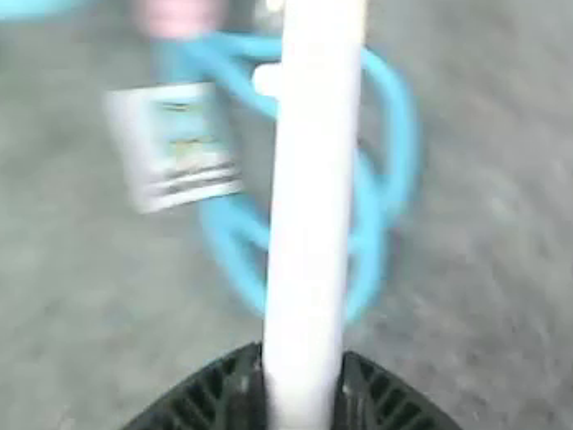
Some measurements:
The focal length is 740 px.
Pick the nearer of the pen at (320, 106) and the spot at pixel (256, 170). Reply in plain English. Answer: I'd say the pen at (320, 106).
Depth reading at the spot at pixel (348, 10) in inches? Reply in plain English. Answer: Around 5 in.
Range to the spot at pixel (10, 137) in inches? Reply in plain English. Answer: Estimated at 8 in.
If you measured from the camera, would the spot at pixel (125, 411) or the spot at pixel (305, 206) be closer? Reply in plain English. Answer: The spot at pixel (305, 206), by the look of it.
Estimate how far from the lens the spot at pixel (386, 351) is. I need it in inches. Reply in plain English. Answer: I'd say 8 in.
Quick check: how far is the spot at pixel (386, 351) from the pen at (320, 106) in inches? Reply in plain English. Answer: My estimate is 4 in.
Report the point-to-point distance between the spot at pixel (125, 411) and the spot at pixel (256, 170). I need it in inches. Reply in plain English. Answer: About 3 in, straight-line.
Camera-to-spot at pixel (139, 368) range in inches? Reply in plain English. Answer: About 8 in.
